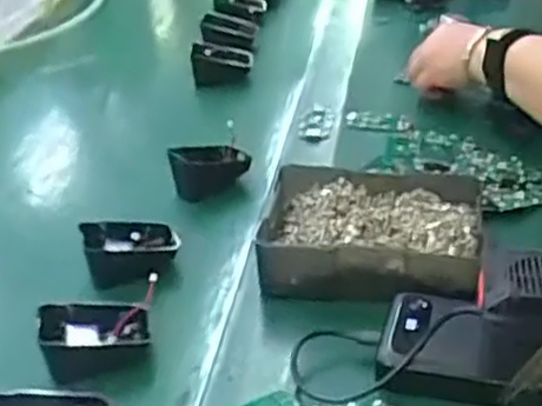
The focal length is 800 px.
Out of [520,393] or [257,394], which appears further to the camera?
[257,394]

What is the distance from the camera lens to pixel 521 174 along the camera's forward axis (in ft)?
2.24

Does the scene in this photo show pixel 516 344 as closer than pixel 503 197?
Yes

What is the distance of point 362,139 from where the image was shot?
0.79 m

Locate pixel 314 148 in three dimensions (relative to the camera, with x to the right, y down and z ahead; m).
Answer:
(0.042, -0.052, 0.770)

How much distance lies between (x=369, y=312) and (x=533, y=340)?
14.7 centimetres

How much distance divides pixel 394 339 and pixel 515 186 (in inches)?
9.77

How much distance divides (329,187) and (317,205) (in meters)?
0.02

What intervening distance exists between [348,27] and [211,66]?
0.25 meters

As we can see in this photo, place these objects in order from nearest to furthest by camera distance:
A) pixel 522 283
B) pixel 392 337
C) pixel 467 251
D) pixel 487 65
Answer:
1. pixel 522 283
2. pixel 392 337
3. pixel 467 251
4. pixel 487 65

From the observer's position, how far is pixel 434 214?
1.938 ft

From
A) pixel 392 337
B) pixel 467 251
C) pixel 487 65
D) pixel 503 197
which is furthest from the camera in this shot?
pixel 487 65

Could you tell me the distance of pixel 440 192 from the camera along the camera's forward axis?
61.9 cm

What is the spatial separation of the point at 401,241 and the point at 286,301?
94 mm

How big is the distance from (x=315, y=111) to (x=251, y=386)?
389 mm

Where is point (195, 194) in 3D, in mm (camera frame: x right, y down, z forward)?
(-64, -7, 709)

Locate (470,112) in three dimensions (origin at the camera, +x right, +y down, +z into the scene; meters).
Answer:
(0.204, -0.093, 0.804)

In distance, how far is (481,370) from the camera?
0.45 meters

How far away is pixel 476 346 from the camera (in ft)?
1.46

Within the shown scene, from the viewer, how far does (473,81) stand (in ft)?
2.57

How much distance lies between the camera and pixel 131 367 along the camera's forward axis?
52.7 centimetres

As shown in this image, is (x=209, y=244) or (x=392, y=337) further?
(x=209, y=244)

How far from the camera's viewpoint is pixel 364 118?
2.639ft
